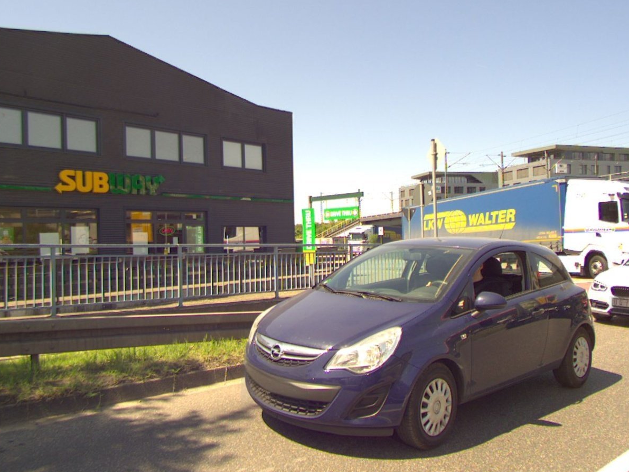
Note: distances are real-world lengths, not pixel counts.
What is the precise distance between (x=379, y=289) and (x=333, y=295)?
46cm

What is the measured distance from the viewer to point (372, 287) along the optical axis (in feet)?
15.7

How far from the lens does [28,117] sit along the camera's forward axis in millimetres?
15191

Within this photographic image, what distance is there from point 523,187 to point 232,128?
1393 cm

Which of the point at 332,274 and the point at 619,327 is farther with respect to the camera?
the point at 619,327

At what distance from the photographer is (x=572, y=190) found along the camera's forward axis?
75.2 feet

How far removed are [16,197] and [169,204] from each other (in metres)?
5.34

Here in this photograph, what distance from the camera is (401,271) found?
6.21 metres

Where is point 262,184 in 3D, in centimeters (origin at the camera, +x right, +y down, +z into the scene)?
(-227, -212, 2236)

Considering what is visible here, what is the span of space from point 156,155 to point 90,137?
257cm

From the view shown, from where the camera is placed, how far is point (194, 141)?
1991 centimetres

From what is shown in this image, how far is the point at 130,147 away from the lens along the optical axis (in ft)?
58.4

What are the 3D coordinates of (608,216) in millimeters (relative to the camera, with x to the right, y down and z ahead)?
(11314, -724, 21539)

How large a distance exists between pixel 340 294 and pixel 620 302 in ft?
23.4

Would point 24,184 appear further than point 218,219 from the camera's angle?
No

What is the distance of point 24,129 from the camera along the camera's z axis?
49.4ft

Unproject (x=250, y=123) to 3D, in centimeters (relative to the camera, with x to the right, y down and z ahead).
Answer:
(-272, -454, 2192)

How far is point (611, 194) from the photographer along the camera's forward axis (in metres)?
21.2

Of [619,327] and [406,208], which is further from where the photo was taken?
[406,208]

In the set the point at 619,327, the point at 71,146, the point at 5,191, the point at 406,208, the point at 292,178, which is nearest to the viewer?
the point at 619,327

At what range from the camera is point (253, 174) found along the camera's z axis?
22.0 m

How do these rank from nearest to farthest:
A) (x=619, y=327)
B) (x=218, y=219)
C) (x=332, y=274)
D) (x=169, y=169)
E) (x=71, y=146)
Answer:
(x=332, y=274) < (x=619, y=327) < (x=71, y=146) < (x=169, y=169) < (x=218, y=219)

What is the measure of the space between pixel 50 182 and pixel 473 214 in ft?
70.9
